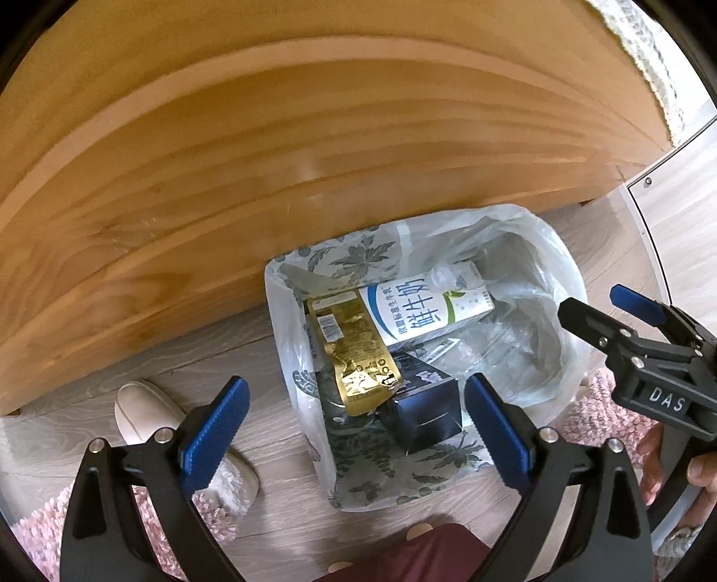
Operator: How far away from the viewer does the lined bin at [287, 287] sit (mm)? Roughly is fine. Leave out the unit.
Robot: 193
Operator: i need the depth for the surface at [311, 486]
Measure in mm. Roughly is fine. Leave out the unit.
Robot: 322
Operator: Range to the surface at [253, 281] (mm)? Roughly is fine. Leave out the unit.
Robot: 219
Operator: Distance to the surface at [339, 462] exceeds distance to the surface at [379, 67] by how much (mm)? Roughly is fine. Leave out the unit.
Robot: 172
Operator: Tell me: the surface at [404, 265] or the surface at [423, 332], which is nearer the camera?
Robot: surface at [404, 265]
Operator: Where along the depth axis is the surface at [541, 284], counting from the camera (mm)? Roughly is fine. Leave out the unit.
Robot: 230
